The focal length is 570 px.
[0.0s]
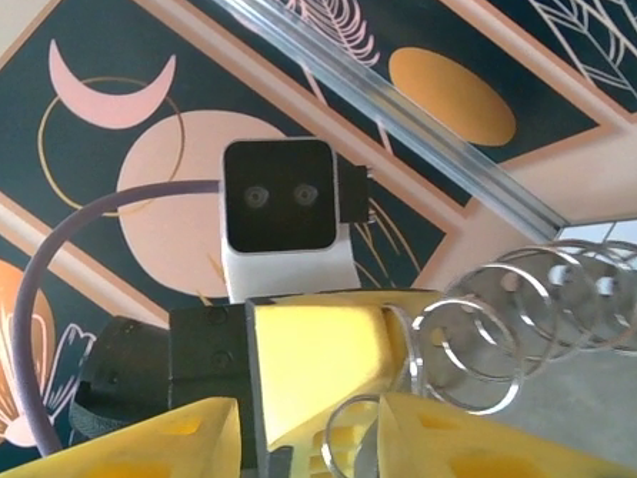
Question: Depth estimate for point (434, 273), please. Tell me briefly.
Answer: Point (434, 273) sits 78.8 cm from the camera.

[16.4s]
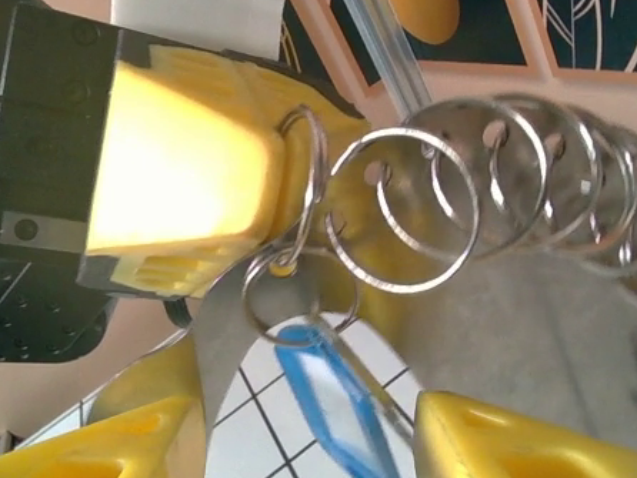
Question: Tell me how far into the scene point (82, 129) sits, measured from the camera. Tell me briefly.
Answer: The estimated depth of point (82, 129) from the camera is 14.4 cm.

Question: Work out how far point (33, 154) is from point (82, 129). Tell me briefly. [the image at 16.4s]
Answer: The 3D distance between point (33, 154) and point (82, 129) comes to 1.4 cm.

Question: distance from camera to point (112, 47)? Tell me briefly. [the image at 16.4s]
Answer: Along the camera's viewing axis, point (112, 47) is 14.1 cm out.

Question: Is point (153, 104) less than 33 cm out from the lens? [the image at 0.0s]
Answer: No

